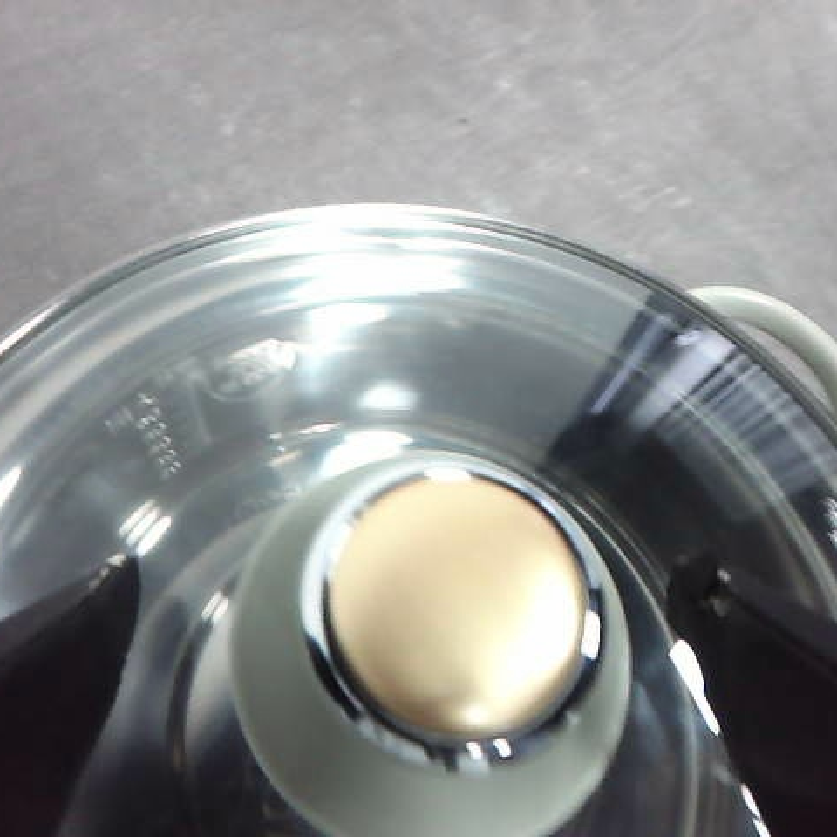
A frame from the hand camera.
Input: The gripper tips — how far from the lid @ 239,426? (Unit: mm) Tell me briefly.
Output: 106 millimeters.
